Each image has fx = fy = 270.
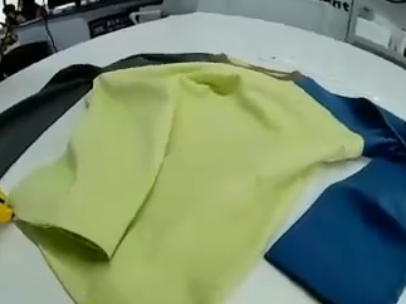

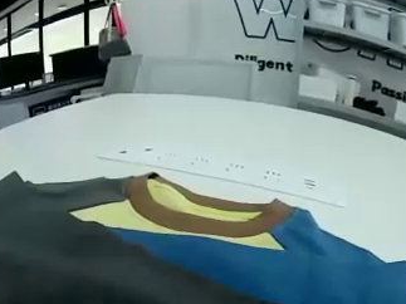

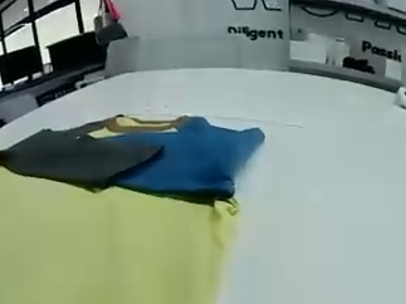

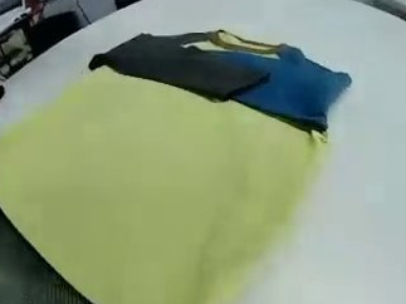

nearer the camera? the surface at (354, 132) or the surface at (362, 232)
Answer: The surface at (362, 232)
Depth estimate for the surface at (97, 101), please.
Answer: 33 centimetres
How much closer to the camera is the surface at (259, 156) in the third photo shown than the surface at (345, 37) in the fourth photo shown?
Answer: 19 centimetres
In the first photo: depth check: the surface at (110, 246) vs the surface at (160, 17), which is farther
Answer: The surface at (160, 17)
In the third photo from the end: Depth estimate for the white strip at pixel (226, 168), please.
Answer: 30 centimetres
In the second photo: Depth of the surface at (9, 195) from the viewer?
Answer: 21 centimetres
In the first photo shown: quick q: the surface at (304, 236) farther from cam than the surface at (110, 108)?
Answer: No
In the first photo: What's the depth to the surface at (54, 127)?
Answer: 26 centimetres
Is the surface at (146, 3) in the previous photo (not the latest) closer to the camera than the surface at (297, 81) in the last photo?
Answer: No
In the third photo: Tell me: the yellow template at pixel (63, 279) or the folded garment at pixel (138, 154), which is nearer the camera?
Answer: The yellow template
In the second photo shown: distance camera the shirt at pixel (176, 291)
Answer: 12 centimetres
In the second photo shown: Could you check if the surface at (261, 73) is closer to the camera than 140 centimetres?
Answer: No
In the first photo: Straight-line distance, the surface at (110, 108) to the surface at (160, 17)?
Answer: 225 centimetres
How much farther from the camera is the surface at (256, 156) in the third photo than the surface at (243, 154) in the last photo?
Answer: 4 centimetres
